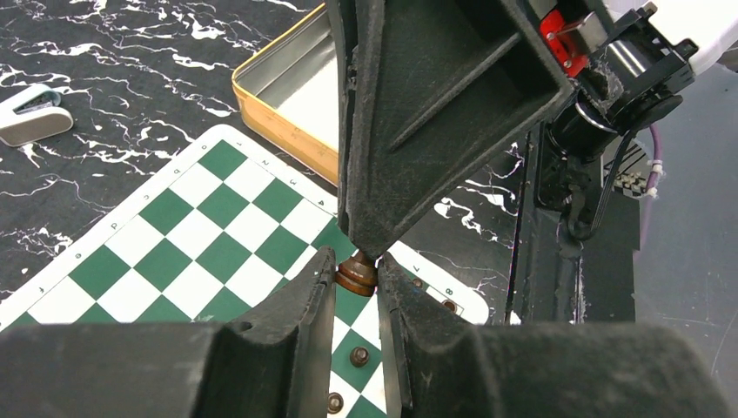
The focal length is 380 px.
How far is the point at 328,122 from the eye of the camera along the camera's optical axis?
412 mm

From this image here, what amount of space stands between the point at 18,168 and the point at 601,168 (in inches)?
23.82

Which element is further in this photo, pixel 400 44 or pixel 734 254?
pixel 734 254

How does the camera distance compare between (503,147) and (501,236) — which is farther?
(501,236)

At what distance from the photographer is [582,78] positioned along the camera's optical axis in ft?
1.142

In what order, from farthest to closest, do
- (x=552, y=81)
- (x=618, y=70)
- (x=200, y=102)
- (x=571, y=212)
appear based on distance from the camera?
(x=200, y=102), (x=571, y=212), (x=618, y=70), (x=552, y=81)

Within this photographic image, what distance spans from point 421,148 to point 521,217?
12.21 inches

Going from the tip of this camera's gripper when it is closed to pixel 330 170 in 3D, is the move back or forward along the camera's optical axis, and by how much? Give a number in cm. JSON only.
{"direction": "forward", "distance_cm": 21.4}

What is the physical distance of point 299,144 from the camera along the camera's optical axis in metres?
0.364

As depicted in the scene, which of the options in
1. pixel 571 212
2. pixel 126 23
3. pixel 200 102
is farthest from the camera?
pixel 126 23

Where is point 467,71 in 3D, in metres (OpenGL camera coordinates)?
(0.032, 0.042, -0.113)

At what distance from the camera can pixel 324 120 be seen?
41.3 centimetres

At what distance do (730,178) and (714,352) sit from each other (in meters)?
0.225

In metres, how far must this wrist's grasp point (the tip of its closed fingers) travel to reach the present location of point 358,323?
0.191

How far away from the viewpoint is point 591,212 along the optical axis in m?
0.387

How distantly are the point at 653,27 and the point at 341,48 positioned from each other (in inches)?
12.18

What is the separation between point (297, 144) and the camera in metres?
0.365

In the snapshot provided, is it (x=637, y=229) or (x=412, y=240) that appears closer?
(x=412, y=240)

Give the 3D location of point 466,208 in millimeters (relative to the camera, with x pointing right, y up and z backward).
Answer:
(108, 4, -388)

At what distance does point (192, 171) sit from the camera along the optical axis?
373 mm

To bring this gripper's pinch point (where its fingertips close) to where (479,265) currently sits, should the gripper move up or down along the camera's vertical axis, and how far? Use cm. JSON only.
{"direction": "down", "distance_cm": 3.3}

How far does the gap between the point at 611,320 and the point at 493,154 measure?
0.324 metres

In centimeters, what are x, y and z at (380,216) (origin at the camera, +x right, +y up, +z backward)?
(0.6, -0.1, -12.1)

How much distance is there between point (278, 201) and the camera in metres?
0.368

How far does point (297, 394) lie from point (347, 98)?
99mm

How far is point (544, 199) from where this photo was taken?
39.6 centimetres

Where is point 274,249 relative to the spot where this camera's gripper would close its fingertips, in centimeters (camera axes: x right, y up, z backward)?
(-7.8, -1.6, -19.6)
